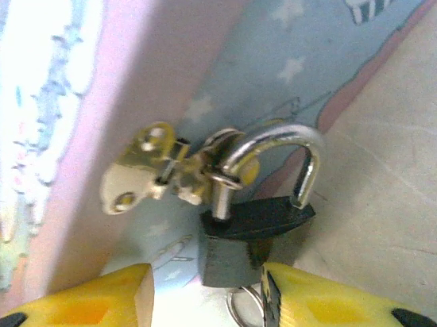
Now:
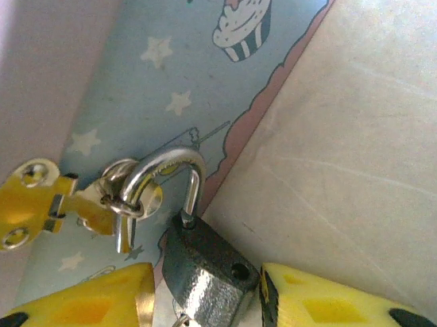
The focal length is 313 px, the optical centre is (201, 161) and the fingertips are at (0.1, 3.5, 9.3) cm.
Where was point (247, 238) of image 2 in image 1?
[318, 207]
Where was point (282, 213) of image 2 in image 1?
[361, 180]
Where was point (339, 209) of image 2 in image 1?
[428, 174]
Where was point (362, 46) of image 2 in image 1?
out of view
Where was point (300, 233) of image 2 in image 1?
[380, 200]
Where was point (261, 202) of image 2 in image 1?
[337, 170]
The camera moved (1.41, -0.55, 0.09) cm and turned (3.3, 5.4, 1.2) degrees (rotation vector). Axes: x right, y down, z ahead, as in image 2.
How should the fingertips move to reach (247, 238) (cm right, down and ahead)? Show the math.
In image 1: (318, 207)
Lens distortion: small
With the camera's turn undone = (318, 207) rotated by (-3.3, -5.4, -1.2) degrees = (287, 222)
Parallax in x = 287 - 247 = 40 px
Pixels from centre = 287 - 201 = 86 px
Depth = (focal length · move right - pixels from centre · move ahead) / parallax = (313 · 1.41 - 86 · 0.09) / 40 = (441.33 - 7.74) / 40 = 433.59 / 40 = 10.8 cm
Right of the camera = (x - centre x) · depth / focal length = (247 - 201) · 10.8 / 313 = 1.6 cm
Down from the camera = (y - centre y) · depth / focal length = (238 - 161) · 10.8 / 313 = 2.7 cm
From the fingertips = (right, down, depth) - fingertips = (1.6, 2.7, 10.8) - (0.1, 3.5, 9.3) = (1.5, -0.8, 1.5) cm
Between the fingers? no
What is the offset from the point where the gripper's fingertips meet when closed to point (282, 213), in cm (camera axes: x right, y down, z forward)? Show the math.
In image 1: (361, 180)
Lens distortion: small
With the camera's turn undone = (361, 180) rotated by (-3.3, -5.4, -1.2) degrees = (327, 194)
Parallax in x = 327 - 282 = 45 px
Pixels from centre = 327 - 201 = 126 px
Depth = (focal length · move right - pixels from centre · move ahead) / parallax = (313 · 1.41 - 126 · 0.09) / 45 = (441.33 - 11.34) / 45 = 429.99 / 45 = 9.6 cm
Right of the camera = (x - centre x) · depth / focal length = (282 - 201) · 9.6 / 313 = 2.5 cm
Down from the camera = (y - centre y) · depth / focal length = (213 - 161) · 9.6 / 313 = 1.6 cm
From the fingertips = (right, down, depth) - fingertips = (2.5, 1.6, 9.6) - (0.1, 3.5, 9.3) = (2.4, -1.9, 0.3) cm
Between the fingers? maybe
